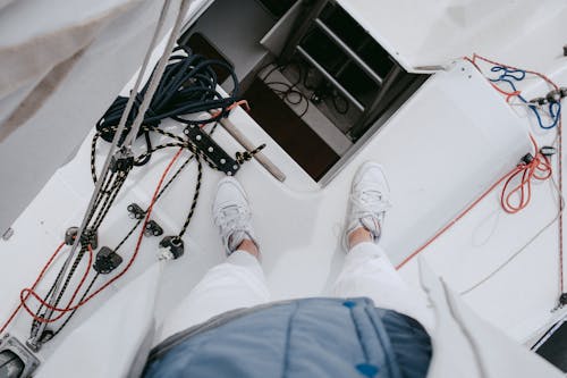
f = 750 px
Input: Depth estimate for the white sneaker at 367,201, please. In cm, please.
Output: That's 211.7 cm.
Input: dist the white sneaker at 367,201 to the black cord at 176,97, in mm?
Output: roughly 620 mm
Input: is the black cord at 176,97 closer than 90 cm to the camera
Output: no
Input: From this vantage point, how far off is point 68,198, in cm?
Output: Point 68,198 sits about 210.6 cm away.
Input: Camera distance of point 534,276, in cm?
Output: Its depth is about 213.0 cm.
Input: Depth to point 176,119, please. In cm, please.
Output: Estimated at 215.0 cm.
